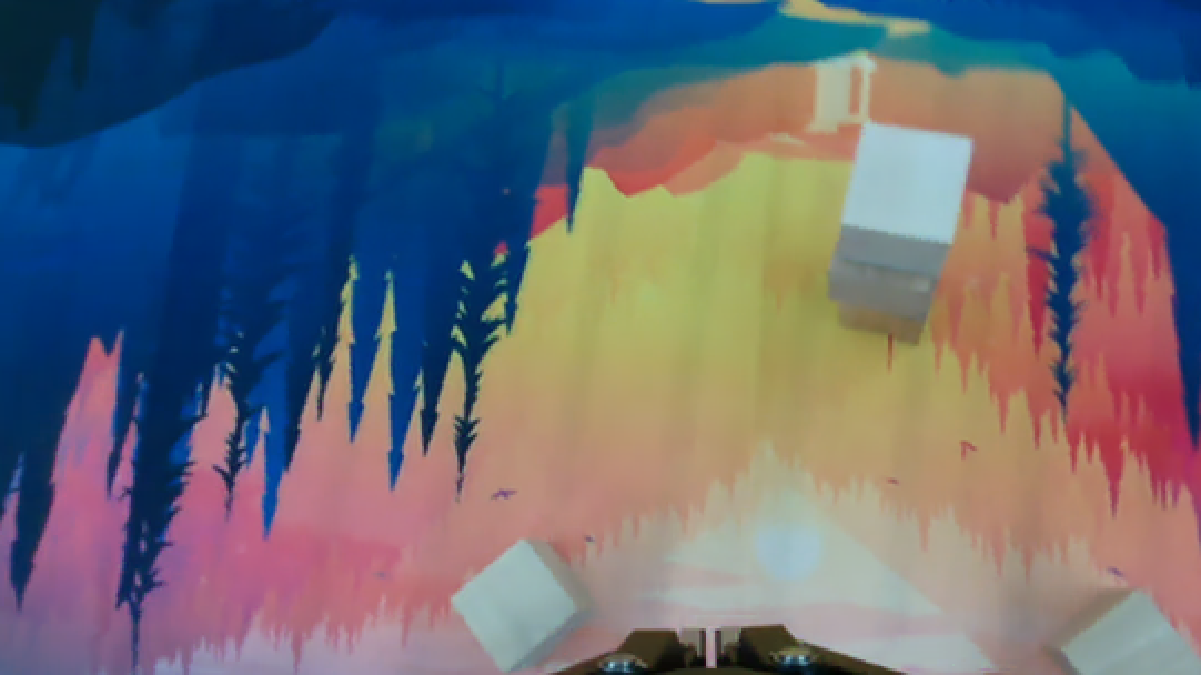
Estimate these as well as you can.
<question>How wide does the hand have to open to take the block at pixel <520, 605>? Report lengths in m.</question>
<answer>0.036m</answer>
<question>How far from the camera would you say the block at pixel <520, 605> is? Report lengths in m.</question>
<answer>0.318m</answer>
